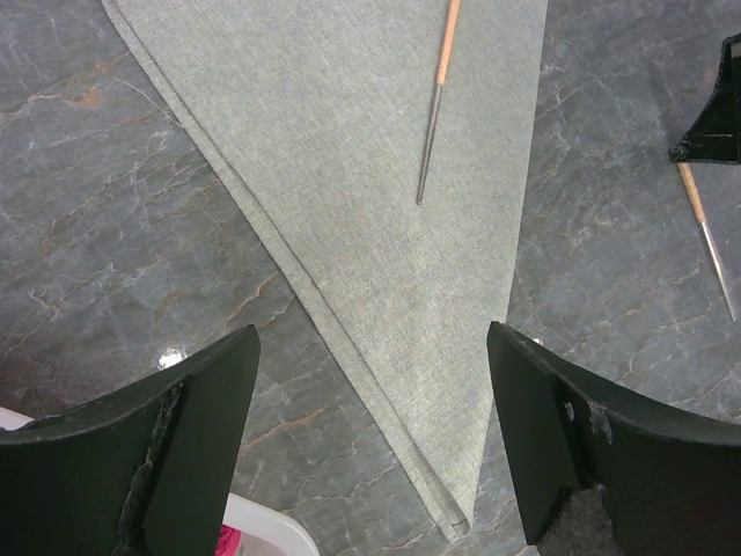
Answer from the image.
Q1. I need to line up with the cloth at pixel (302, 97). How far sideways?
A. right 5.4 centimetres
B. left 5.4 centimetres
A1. B

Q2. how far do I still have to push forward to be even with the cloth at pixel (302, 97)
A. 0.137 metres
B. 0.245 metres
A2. B

